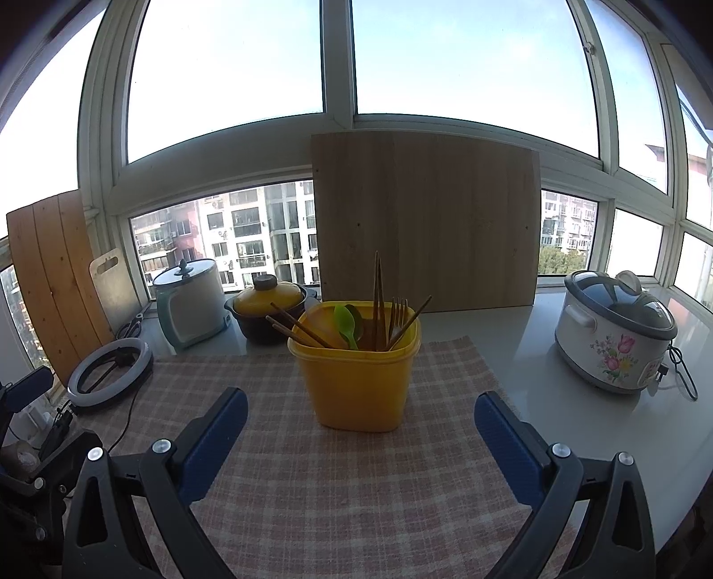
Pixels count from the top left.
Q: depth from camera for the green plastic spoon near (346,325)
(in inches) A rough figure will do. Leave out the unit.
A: 14
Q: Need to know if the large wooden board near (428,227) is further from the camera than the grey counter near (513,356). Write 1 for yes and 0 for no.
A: 1
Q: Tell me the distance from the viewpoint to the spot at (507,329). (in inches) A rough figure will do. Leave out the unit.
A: 22
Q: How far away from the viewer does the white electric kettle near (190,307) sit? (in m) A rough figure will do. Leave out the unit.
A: 0.50
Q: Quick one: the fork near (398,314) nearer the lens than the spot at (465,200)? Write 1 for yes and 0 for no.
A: 1
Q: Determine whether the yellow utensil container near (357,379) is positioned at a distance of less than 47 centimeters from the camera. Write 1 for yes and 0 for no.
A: 1
